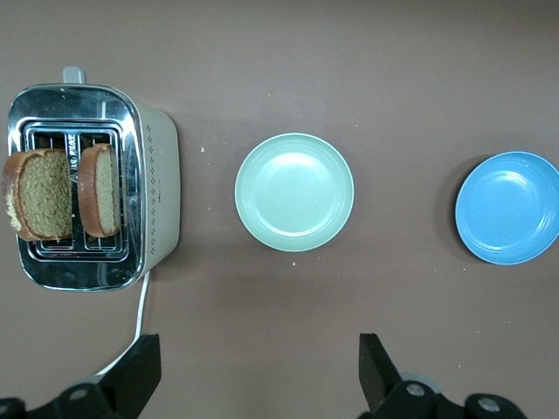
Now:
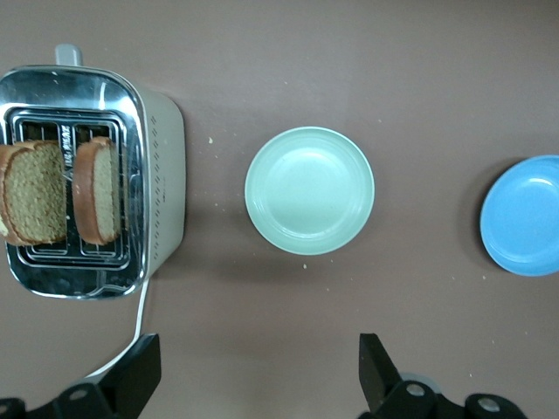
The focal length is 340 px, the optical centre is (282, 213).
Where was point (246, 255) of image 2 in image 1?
[239, 255]
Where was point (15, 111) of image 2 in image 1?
[28, 123]
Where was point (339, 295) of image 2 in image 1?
[328, 291]
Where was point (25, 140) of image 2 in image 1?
[36, 149]
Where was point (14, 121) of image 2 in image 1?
[27, 132]
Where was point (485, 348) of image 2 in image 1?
[471, 339]
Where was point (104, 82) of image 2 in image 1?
[105, 96]
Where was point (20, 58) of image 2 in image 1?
[31, 82]
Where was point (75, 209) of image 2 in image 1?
[80, 205]
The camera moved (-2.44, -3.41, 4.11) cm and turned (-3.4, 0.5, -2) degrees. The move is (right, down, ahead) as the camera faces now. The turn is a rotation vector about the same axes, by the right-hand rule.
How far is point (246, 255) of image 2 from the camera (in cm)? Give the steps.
In image 1: (239, 255)
Lens distortion: small
Without the rotation = (239, 255) rotated by (3.4, -0.5, 2) degrees = (235, 233)
Parallax in y = 233 - 255 = -22 px
Pixels from centre = 233 - 213 = 20 px
Depth = (focal length * move down - pixels from centre * move ahead) / parallax = (340 * (-3.41) - 20 * 4.11) / (-22) = (-1159.4 - 82.2) / (-22) = -1241.6 / (-22) = 56.4 cm
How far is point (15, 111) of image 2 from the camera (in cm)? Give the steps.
In image 1: (28, 123)
Lens distortion: small
Without the rotation = (28, 123) rotated by (3.4, -0.5, 2) degrees = (22, 91)
Parallax in y = 91 - 111 = -20 px
Pixels from centre = 91 - 213 = -122 px
Depth = (focal length * move down - pixels from centre * move ahead) / parallax = (340 * (-3.41) - (-122) * 4.11) / (-20) = (-1159.4 - (-501.42)) / (-20) = -657.98 / (-20) = 32.9 cm
